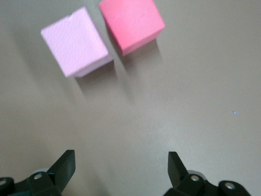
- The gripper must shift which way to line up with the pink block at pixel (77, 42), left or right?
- Left, no doubt.
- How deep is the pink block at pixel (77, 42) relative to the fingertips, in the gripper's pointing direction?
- I'd say 0.033 meters.
